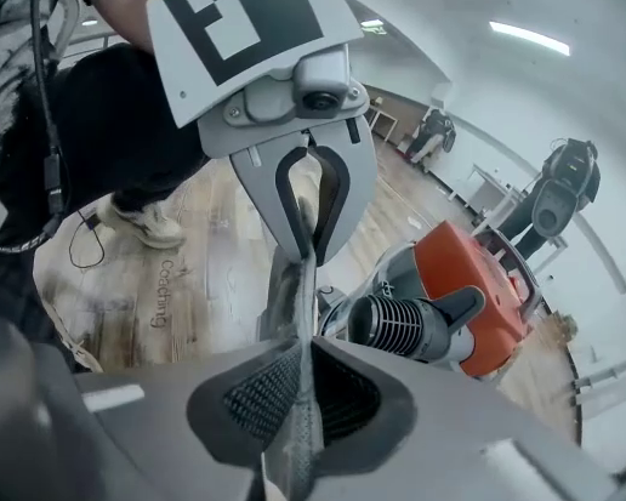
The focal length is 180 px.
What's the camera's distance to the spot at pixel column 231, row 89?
2.4 in
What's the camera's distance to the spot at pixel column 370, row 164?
4.6 in
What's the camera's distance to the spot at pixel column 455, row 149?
119.0 in
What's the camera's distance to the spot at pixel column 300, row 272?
5.7 in
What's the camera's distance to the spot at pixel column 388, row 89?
140.4 in
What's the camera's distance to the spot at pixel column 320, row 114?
3.5 in
